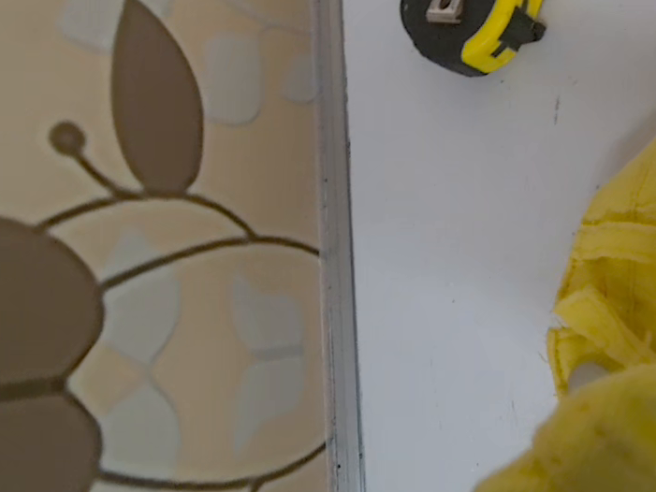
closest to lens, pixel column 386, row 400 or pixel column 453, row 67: pixel column 453, row 67
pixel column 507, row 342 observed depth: 30.9 cm
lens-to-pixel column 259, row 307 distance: 43.4 cm
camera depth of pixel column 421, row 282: 35.0 cm
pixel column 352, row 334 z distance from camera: 41.2 cm
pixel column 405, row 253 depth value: 35.8 cm
